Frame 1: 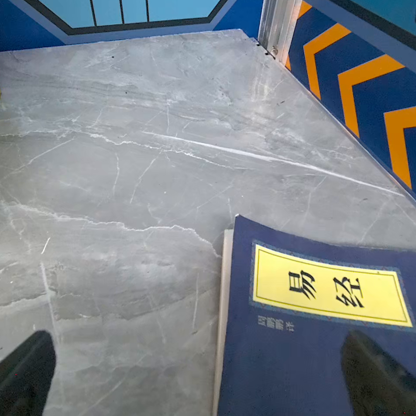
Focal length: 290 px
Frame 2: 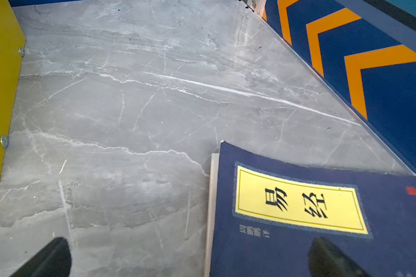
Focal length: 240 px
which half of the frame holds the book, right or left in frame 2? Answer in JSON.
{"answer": "right"}
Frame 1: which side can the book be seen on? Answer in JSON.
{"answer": "right"}
